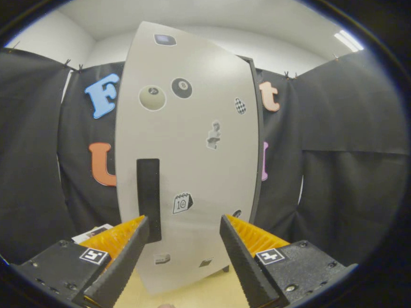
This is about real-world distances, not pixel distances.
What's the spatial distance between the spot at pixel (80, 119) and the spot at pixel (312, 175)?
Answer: About 164.4 cm, straight-line.
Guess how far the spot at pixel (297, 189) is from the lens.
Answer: Roughly 100.1 cm from the viewpoint.
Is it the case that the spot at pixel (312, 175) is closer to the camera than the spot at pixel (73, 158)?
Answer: No
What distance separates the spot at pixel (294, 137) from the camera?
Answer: About 99.0 cm.
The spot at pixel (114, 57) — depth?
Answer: Approximately 103.3 cm.
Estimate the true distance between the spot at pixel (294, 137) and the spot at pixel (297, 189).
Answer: Estimated: 43.7 cm.
